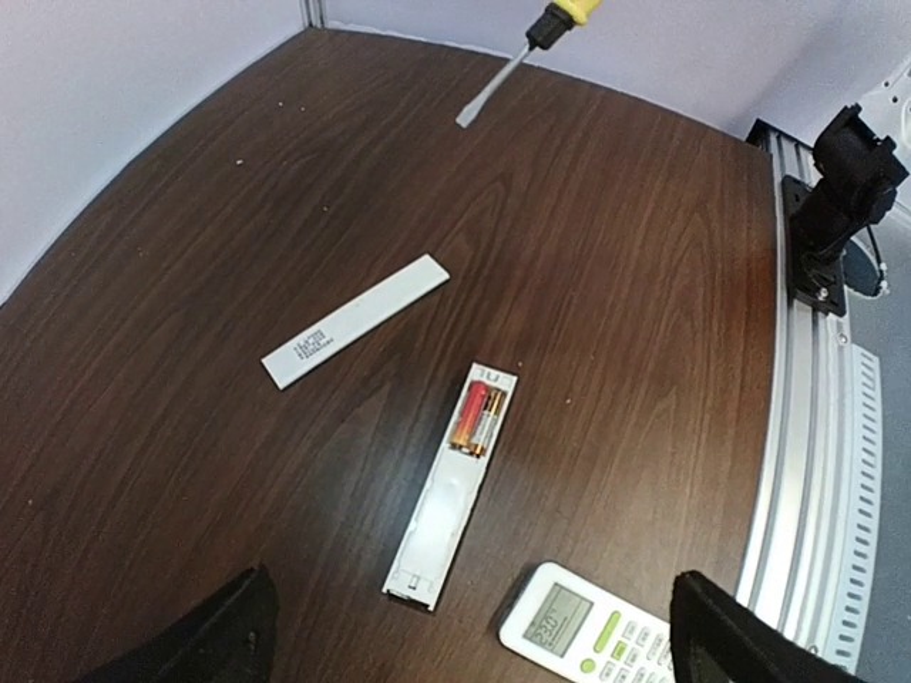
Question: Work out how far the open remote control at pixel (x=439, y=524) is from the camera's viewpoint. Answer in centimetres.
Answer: Estimated at 25.4cm.

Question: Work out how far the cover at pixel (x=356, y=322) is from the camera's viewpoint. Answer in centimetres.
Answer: Estimated at 33.7cm.

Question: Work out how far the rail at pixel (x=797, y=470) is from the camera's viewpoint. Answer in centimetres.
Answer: Estimated at 29.6cm.

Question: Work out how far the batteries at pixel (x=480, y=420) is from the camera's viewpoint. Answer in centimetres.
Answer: Estimated at 28.6cm.

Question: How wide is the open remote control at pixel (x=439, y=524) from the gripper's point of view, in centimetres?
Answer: I'd estimate 3.0cm.

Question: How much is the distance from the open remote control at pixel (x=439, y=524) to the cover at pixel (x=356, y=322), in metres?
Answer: Straight line: 0.157m.

